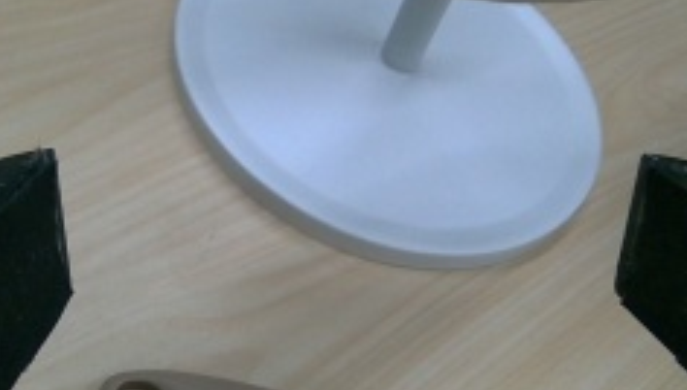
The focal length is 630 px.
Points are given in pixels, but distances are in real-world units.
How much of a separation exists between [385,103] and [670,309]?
20.2 centimetres

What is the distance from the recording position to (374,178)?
0.258 m

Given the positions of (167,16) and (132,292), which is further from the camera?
(167,16)

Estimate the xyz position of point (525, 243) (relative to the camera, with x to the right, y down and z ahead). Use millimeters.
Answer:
(73, 19, 263)

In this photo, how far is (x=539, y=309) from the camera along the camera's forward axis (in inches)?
10.23

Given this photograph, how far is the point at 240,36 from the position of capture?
10.99 inches

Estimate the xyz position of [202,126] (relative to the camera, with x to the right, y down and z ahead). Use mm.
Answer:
(-57, -27, 249)

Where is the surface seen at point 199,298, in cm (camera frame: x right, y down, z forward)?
(-5.1, 3.6, 21.8)

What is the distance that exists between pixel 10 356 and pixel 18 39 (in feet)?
0.714

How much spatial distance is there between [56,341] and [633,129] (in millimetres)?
296

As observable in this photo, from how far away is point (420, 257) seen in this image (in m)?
0.247

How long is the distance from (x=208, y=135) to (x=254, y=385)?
0.336 feet

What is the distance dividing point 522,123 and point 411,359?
13.2cm

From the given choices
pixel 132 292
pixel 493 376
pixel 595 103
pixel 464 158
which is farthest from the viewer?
pixel 595 103

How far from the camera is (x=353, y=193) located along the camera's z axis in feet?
0.822

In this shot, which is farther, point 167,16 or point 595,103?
point 595,103

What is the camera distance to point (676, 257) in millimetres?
90

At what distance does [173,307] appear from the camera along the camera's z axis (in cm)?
21.4

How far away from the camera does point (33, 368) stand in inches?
7.43

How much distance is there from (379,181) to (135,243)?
3.88 inches

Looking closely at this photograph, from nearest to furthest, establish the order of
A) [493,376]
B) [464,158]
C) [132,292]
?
[132,292] < [493,376] < [464,158]

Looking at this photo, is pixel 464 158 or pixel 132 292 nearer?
pixel 132 292

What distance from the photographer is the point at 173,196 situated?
0.778 ft
